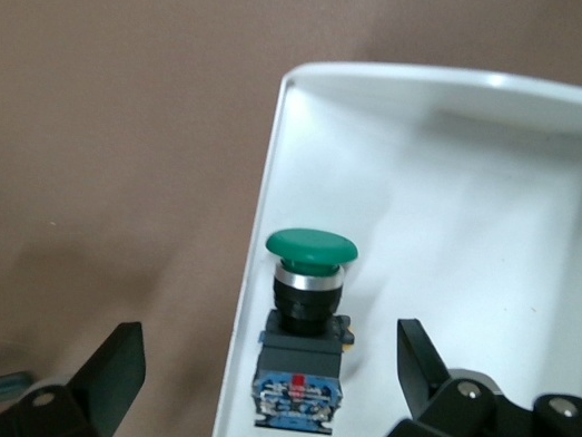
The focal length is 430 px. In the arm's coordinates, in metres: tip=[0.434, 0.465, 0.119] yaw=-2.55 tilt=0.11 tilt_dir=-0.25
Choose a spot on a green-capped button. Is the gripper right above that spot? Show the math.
Green-capped button: at (309, 252)
Where the gripper would land: (271, 325)
Gap right in the image ≈ 0.015 m
Gap up in the image ≈ 0.029 m
Image right, in the arm's axes = (cos(yaw), sin(yaw)) = (cos(-2.55), sin(-2.55)) = (-0.830, -0.558)
Image up, in the arm's axes = (-sin(yaw), cos(yaw)) = (0.558, -0.830)
Move = gap right * image right + gap up * image up = 0.015 * (-0.830, -0.558) + 0.029 * (0.558, -0.830) = (0.004, -0.032) m
Goal = tip + move = (0.434, 0.465) + (0.004, -0.032) = (0.438, 0.433) m
Distance to move = sqrt(0.004^2 + (-0.032)^2) = 0.032 m
Lined up (within 0.02 m)? 0.032 >= 0.02, so no
